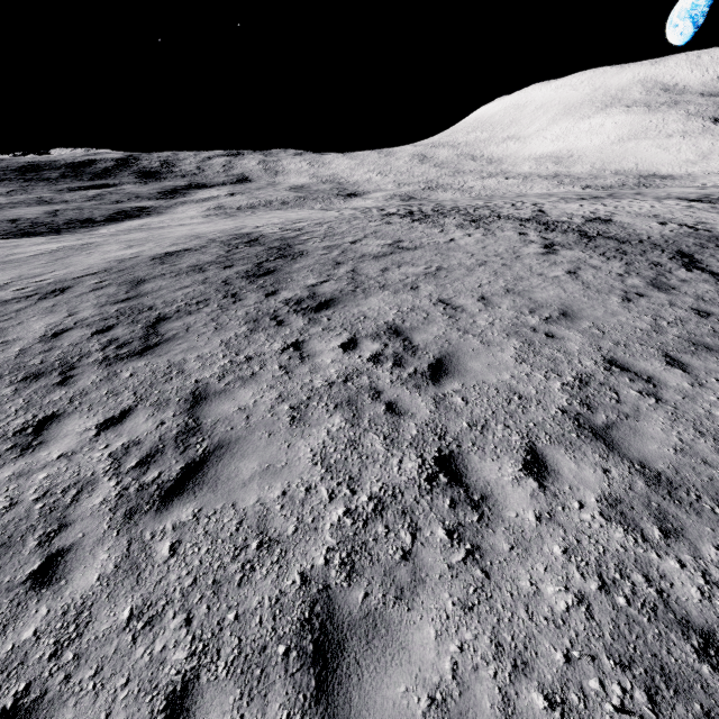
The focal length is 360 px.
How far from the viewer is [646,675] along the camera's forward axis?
2.53 metres

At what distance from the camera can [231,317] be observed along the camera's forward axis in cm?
881

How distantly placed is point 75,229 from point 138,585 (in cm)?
8598

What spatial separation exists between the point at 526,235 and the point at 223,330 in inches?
603

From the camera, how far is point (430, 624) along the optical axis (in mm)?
2852

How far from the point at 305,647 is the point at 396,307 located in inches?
289

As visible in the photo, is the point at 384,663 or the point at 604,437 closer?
the point at 384,663

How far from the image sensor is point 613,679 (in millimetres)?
2520

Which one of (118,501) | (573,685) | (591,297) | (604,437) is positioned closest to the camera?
(573,685)

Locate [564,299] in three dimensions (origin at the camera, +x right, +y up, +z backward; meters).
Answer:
(5.23, 1.53, -9.17)

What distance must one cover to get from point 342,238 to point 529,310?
11.9 meters

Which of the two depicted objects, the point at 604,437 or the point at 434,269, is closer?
the point at 604,437

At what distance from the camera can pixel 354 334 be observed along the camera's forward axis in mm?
7695

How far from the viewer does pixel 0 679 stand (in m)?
2.63

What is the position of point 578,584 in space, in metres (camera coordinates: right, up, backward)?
(1.87, -1.93, -3.08)

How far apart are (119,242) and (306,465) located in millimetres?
21687

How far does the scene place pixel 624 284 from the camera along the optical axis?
1009 centimetres

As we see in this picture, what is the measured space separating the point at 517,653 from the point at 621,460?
108 inches

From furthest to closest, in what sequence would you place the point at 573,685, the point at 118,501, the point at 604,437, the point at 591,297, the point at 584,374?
1. the point at 591,297
2. the point at 584,374
3. the point at 604,437
4. the point at 118,501
5. the point at 573,685

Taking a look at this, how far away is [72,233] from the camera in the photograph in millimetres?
63844

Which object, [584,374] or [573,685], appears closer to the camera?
[573,685]

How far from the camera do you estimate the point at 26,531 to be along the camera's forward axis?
12.2 ft

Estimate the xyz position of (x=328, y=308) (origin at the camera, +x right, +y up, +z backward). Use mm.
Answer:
(-785, 1299, -9133)
